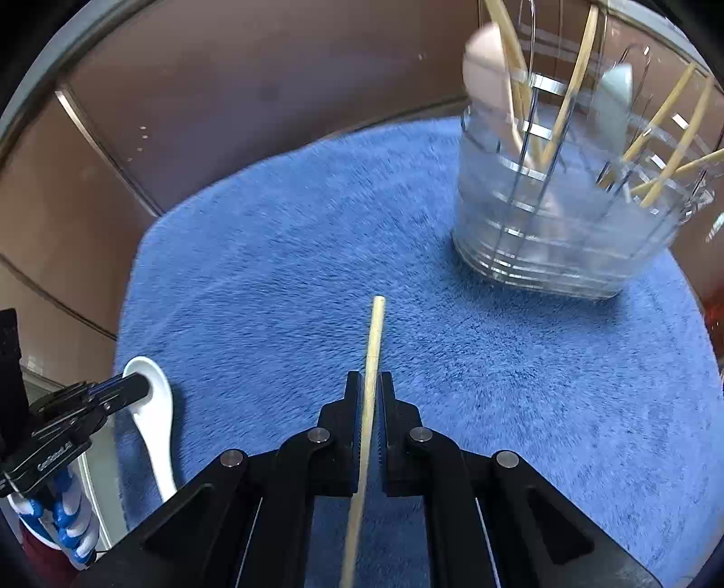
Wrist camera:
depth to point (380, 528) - 12 centimetres
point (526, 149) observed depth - 8 centimetres
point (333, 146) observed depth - 26 centimetres
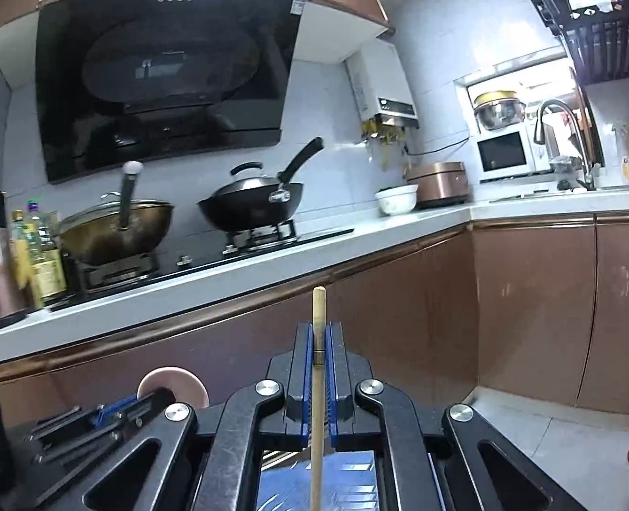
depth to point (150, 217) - 57 centimetres
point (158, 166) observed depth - 88 centimetres
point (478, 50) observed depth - 105 centimetres
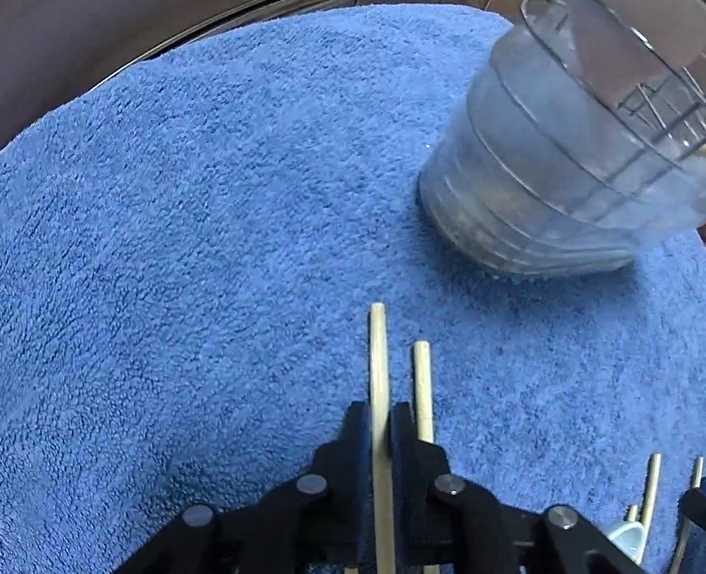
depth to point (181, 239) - 13 centimetres
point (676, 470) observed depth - 12 centimetres
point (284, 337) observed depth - 12 centimetres
